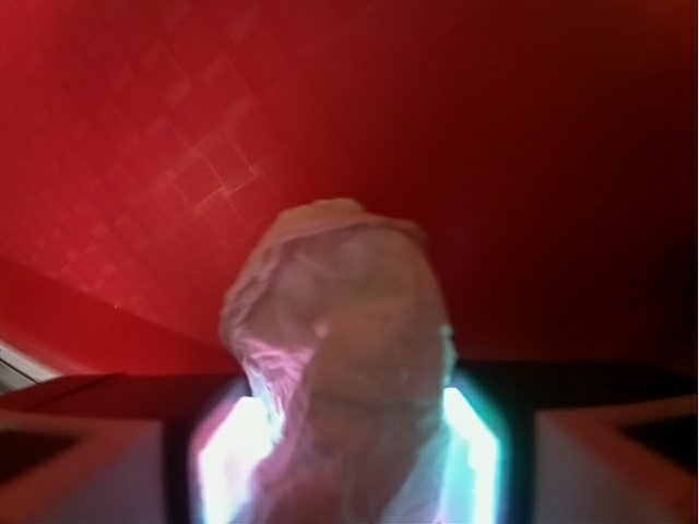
depth reading for the surface at 250,158	72 millimetres
Euclidean distance the surface at 478,309 to the surface at 627,60	50 millimetres
estimated depth of the surface at 372,85	60 millimetres
the surface at 627,60 or the surface at 146,133 in front	the surface at 627,60
estimated depth of the surface at 639,355	70 millimetres
the surface at 372,85 to the surface at 146,133 dist	50 millimetres
the surface at 552,282 distance to camera	68 millimetres
the surface at 478,309 distance from viewpoint	75 millimetres
